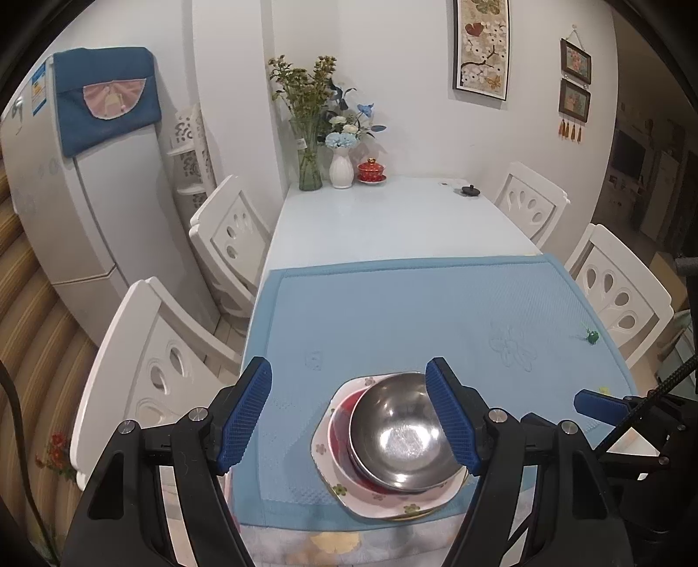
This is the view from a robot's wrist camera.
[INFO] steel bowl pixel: column 399, row 434
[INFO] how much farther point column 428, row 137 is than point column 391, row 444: 0.725m
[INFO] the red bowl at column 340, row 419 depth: 0.248m
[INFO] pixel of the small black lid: column 470, row 191
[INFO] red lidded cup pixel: column 371, row 170
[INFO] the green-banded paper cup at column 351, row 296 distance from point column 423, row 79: Not in frame
